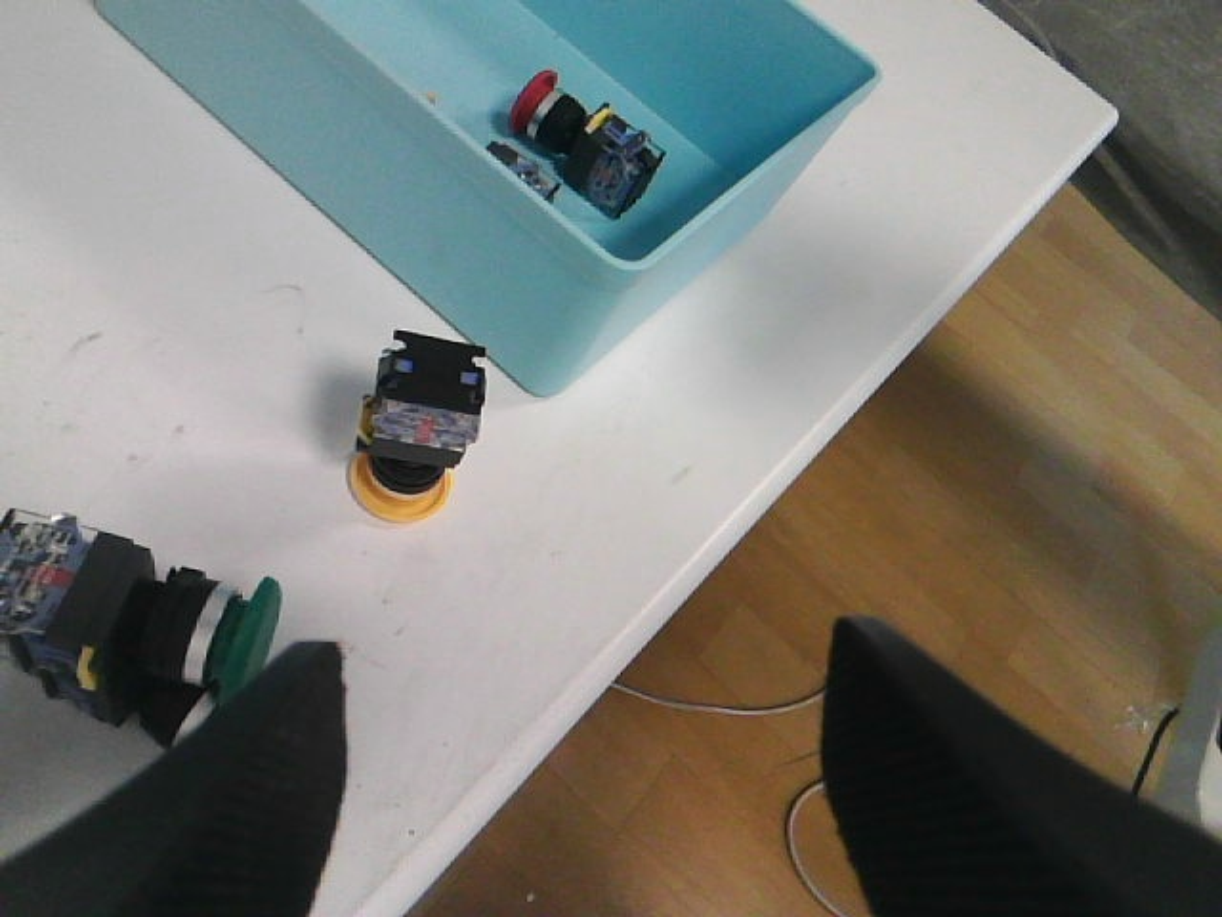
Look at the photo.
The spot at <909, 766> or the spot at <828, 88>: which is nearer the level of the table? spot at <828, 88>
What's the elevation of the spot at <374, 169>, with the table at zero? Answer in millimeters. 51
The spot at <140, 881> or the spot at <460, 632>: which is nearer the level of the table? spot at <460, 632>
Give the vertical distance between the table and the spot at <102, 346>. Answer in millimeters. 0
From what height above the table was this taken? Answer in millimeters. 329
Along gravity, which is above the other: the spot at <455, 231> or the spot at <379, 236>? spot at <455, 231>
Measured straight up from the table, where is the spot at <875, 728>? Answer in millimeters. 246
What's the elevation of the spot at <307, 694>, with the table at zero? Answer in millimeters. 226
